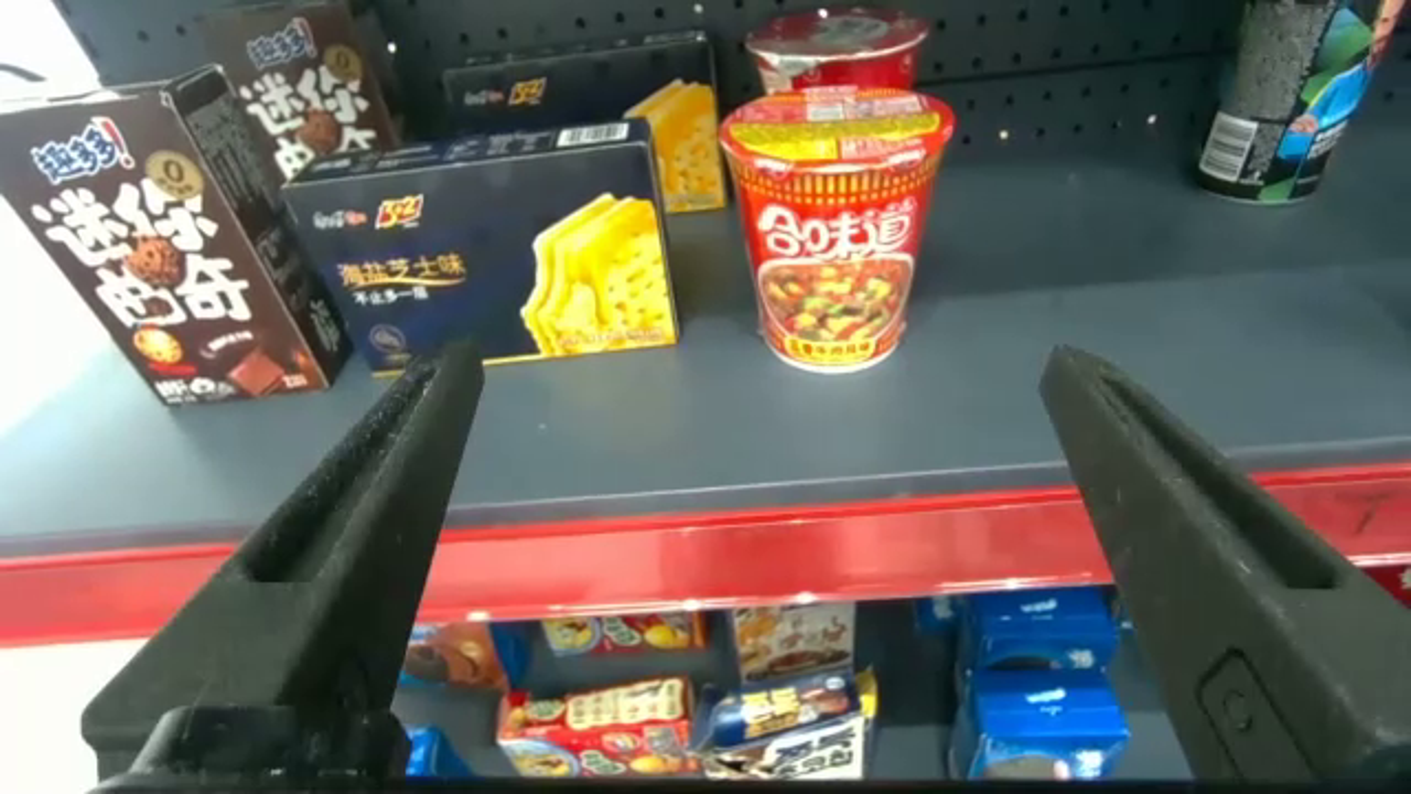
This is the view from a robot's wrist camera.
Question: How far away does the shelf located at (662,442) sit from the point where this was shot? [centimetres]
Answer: 30.1 centimetres

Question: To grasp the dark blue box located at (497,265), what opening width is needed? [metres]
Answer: 0.100 metres

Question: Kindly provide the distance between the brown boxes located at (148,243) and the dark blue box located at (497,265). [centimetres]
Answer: 14.6 centimetres

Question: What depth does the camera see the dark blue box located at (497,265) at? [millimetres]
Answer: 320 millimetres

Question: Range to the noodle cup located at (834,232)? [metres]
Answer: 0.276 metres

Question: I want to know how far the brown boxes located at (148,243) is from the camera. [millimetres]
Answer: 303 millimetres

